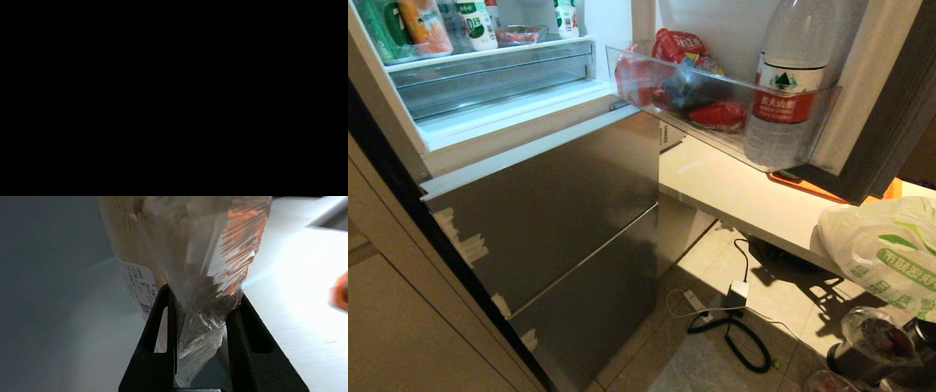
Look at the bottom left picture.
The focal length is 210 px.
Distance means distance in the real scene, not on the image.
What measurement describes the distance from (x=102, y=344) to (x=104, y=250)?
0.304m

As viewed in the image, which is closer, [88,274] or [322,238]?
[88,274]

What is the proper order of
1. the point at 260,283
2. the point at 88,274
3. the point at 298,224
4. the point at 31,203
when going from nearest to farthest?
the point at 31,203 → the point at 88,274 → the point at 260,283 → the point at 298,224

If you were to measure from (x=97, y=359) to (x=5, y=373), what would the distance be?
240mm

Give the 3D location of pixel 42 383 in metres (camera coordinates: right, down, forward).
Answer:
(-0.406, 0.275, 0.665)

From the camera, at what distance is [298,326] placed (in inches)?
23.75

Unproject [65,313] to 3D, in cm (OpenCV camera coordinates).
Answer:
(-30.6, 5.6, 60.6)

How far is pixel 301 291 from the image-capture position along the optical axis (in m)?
0.691

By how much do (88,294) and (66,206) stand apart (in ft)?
0.755

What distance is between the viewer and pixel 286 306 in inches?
26.55

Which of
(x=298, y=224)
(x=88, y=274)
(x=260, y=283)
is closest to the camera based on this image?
(x=88, y=274)

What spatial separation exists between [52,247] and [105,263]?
0.128 meters

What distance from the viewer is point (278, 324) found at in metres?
0.641

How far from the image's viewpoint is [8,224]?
48.4 centimetres

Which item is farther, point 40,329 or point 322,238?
point 322,238

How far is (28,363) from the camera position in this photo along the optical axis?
2.049 ft

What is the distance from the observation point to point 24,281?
1.767 ft

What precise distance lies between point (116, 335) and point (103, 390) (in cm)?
22.1

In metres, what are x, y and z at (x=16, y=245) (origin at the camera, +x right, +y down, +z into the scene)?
(-0.364, -0.111, 0.504)

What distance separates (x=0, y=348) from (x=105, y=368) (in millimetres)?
292

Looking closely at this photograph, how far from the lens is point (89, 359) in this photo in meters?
0.691

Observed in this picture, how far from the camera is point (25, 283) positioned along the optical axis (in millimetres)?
541
